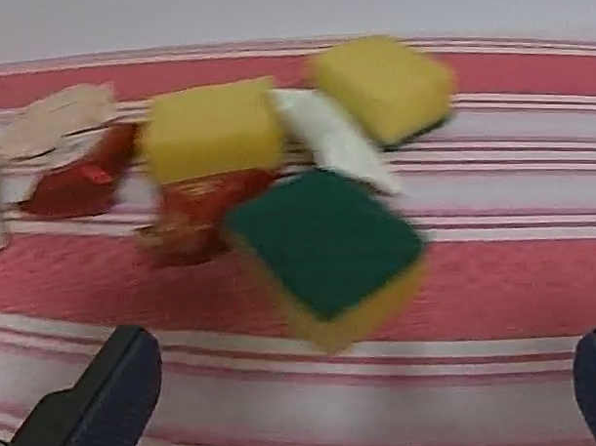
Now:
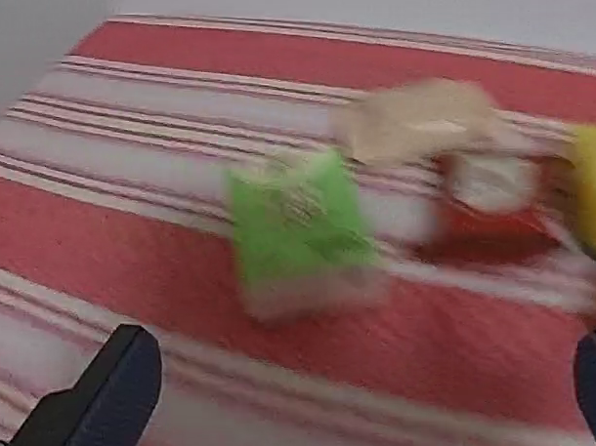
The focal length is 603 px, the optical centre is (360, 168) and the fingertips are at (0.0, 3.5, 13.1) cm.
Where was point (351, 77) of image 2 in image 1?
[34, 98]
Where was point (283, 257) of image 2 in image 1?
out of view
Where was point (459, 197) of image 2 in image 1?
[52, 165]
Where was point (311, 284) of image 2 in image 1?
out of view
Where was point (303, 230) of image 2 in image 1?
out of view
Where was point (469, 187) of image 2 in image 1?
[61, 157]
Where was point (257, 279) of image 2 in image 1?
out of view
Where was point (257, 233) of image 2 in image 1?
out of view
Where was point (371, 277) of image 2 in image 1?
out of view
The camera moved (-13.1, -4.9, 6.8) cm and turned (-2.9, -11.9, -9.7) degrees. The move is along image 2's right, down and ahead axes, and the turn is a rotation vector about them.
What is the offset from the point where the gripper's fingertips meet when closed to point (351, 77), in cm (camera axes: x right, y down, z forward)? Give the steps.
Match in image 1: (34, 98)
Lens distortion: too large to triangulate
Depth ≈ 35.0 cm
Right of the camera = (x - centre x) * depth / focal length = (351 - 360) * 35.0 / 603 = -0.5 cm
Down from the camera = (y - centre y) * depth / focal length = (77 - 168) * 35.0 / 603 = -5.3 cm
From the fingertips = (right, down, depth) - fingertips = (-0.5, -5.3, 35.0) - (0.0, 3.5, 13.1) = (-0.5, -8.8, 21.9) cm
Between the fingers? no
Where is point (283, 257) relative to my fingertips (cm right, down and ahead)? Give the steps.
Match in image 1: out of view, so can't triangulate
Depth ≈ 21.5 cm
Right of the camera = (x - centre x) * depth / focal length = (283 - 360) * 21.5 / 603 = -2.7 cm
Down from the camera = (y - centre y) * depth / focal length = (257 - 168) * 21.5 / 603 = 3.2 cm
From the fingertips = (right, down, depth) - fingertips = (-2.7, 3.2, 21.5) - (0.0, 3.5, 13.1) = (-2.7, -0.3, 8.4) cm
Between the fingers? no
